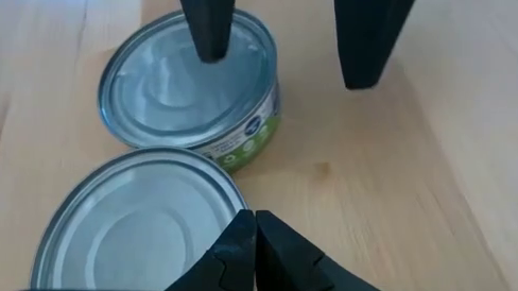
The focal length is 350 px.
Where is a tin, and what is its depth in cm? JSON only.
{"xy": [177, 101], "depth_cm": 14.7}
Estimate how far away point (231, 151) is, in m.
0.143
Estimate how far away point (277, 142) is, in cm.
16.1
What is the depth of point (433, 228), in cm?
12.8
